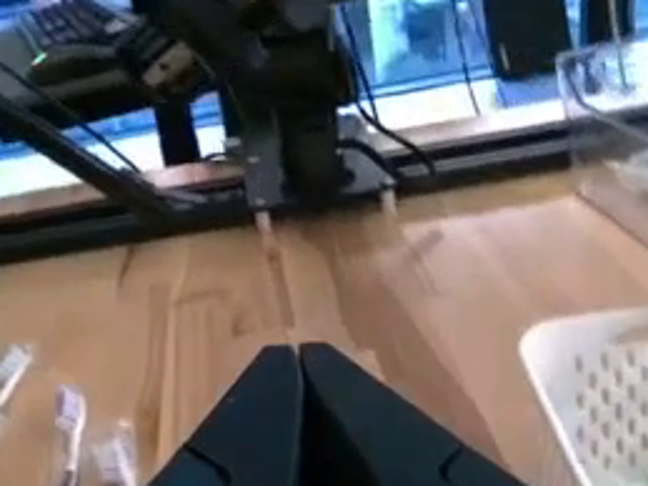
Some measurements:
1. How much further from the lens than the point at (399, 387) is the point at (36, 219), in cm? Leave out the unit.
25.3
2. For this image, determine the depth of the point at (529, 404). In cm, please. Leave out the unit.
44.7
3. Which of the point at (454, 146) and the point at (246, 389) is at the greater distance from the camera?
point at (454, 146)
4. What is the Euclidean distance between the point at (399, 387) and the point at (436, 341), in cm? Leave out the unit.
4.9
